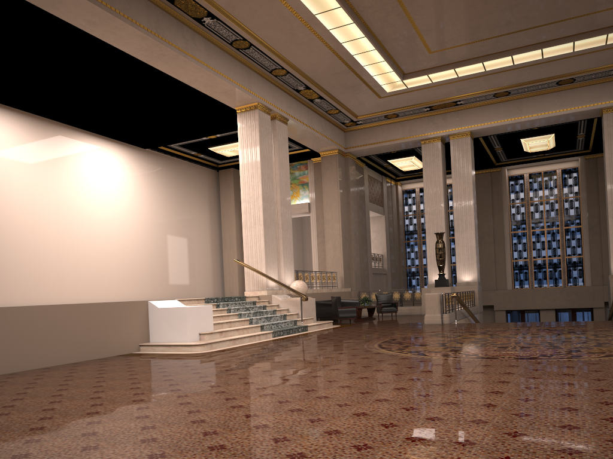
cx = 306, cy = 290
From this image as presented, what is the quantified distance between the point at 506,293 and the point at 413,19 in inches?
576

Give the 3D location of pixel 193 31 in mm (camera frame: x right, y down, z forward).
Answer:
(-2598, -5931, 12077)

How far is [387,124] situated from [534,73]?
17.4 feet

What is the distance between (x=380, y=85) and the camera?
645 inches

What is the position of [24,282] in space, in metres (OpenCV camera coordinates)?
(-7.64, -0.21, 14.31)

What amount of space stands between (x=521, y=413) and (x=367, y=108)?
639 inches

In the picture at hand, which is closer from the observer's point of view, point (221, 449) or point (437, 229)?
point (221, 449)

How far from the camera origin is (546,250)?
24110 millimetres

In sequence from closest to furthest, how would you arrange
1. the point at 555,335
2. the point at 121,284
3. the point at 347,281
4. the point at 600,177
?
the point at 555,335 → the point at 121,284 → the point at 347,281 → the point at 600,177

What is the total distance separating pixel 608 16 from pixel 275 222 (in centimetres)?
1000

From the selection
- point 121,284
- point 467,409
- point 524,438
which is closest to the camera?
point 524,438

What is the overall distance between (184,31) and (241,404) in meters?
10.1

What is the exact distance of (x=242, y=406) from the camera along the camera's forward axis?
4.58m

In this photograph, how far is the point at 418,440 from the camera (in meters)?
3.30

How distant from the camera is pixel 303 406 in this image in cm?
444

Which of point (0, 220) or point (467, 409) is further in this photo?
point (0, 220)

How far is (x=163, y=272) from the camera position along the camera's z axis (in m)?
19.2

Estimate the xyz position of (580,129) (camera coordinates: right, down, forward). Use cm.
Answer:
(1006, -590, 1933)

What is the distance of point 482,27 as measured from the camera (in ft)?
43.5

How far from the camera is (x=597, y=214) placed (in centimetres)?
2265

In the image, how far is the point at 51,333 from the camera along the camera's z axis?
8310 mm

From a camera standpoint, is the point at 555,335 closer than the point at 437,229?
Yes

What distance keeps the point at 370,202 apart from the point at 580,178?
916cm
